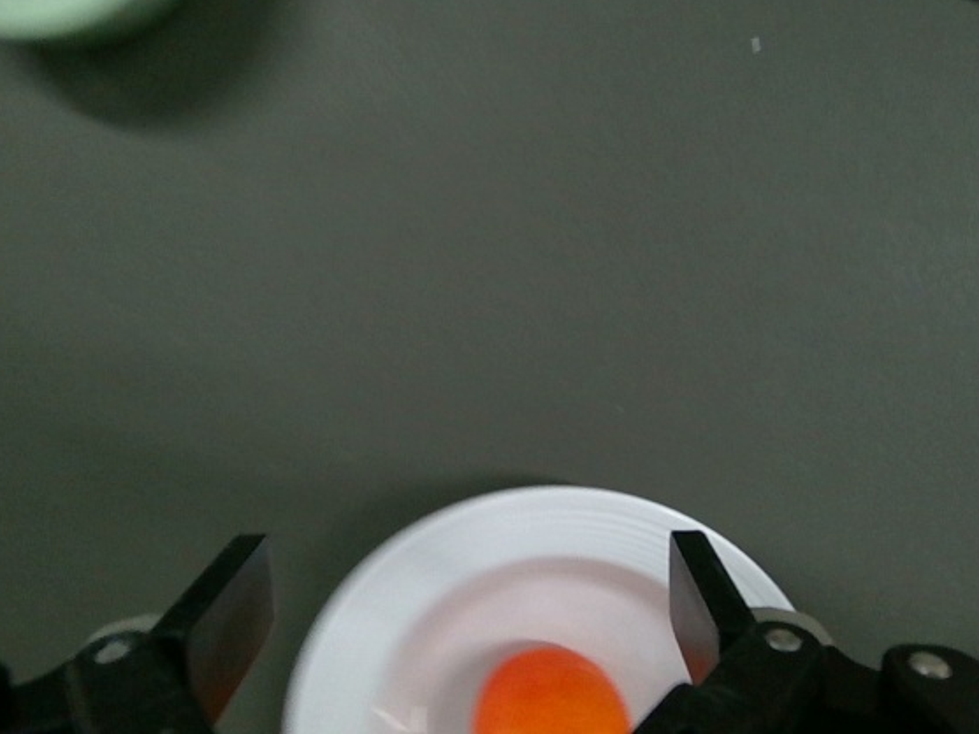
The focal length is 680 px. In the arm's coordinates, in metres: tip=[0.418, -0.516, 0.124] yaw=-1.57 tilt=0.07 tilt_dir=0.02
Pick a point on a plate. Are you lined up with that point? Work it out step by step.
Plate: at (505, 571)
Where the gripper would land: (494, 455)
Gap right in the picture ≈ 0.005 m
Gap up in the picture ≈ -0.041 m
Picture right, in the arm's axes = (cos(yaw), sin(yaw)) = (cos(-1.57), sin(-1.57)) = (0.001, -1.000)
Picture up, in the arm's axes = (-sin(yaw), cos(yaw)) = (1.000, 0.001)
Move = gap right * picture right + gap up * picture up = 0.005 * (0.001, -1.000) + (-0.041) * (1.000, 0.001) = (-0.041, -0.005) m
New position = tip + move = (0.418, -0.516) + (-0.041, -0.005) = (0.377, -0.521) m
Distance to move = sqrt((-0.041)^2 + (-0.005)^2) = 0.041 m
Lined up (within 0.02 m)? 0.041 >= 0.02, so no
